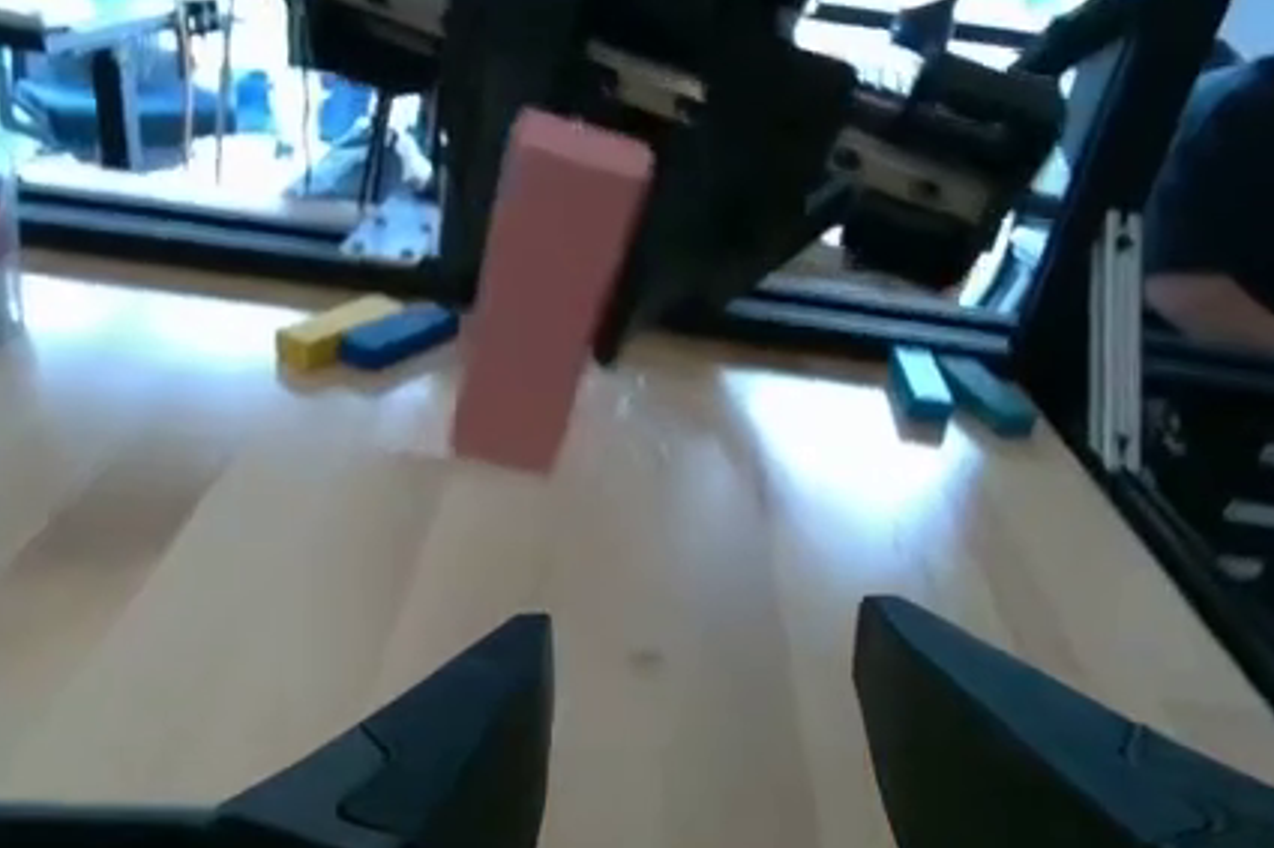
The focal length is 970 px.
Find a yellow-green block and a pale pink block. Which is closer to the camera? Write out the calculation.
Yellow-green block: at (313, 337), depth ~ 50.6 cm
Pale pink block: at (580, 169), depth ~ 16.7 cm
Compare the depths: 16.7 < 50.6
Closer: pale pink block
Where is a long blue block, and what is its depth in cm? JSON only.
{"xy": [918, 385], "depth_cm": 55.0}
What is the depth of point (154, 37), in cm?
221.7
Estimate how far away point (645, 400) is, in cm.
52.0
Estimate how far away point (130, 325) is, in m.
0.520
